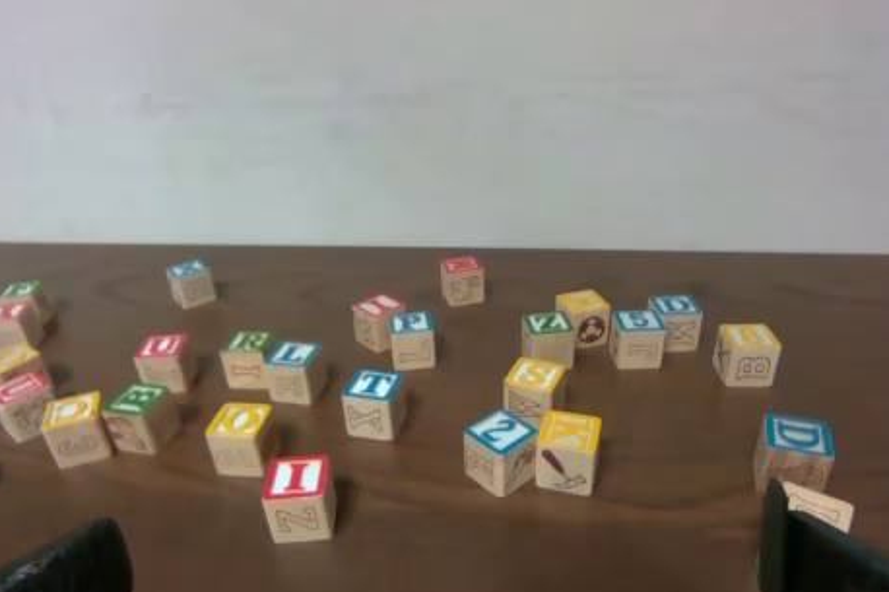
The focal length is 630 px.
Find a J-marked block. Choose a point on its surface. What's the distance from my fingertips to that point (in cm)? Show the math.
Where the fingertips would meet: pixel (439, 578), depth ≈ 9.5 cm
J-marked block: pixel (499, 439), depth ≈ 32.3 cm
Ahead = object depth − fingertip depth = 32.3 − 9.5 = 22.8 cm
Right of the fingertips ≈ 3.0 cm
Down from the fingertips ≈ 1.3 cm
Distance = √(ahead² + right² + down²) = √(22.8² + 3.0² + 1.3²) = 23.0 cm
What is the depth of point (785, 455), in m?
0.314
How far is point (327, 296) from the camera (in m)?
0.547
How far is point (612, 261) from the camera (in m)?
0.579
